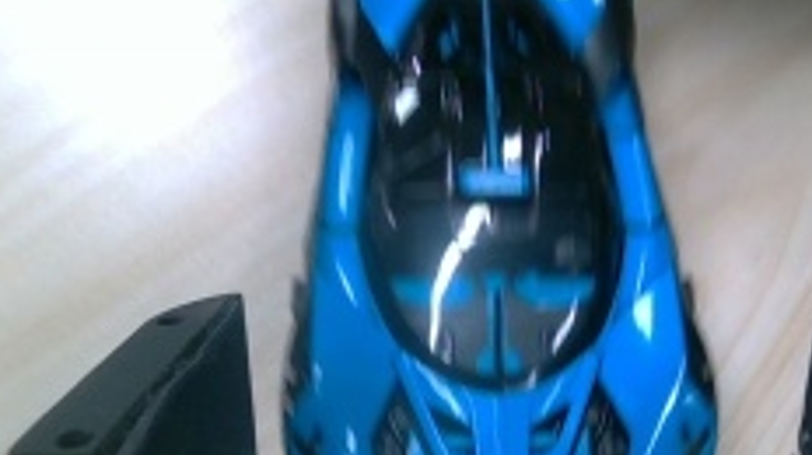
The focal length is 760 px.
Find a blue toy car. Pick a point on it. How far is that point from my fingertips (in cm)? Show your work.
Where the fingertips would meet: pixel (517, 341), depth ≈ 11.4 cm
Blue toy car: pixel (498, 393), depth ≈ 11.9 cm
Ahead = object depth - fingertip depth = 11.9 - 11.4 = 0.5 cm
Right of the fingertips ≈ -0.2 cm
Down from the fingertips ≈ 0.9 cm
Distance = √(ahead² + right² + down²) = √(0.5² + (-0.2)² + 0.9²) = 1.0 cm
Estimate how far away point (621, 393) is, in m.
0.118
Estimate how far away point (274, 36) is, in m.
0.198
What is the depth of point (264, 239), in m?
0.162
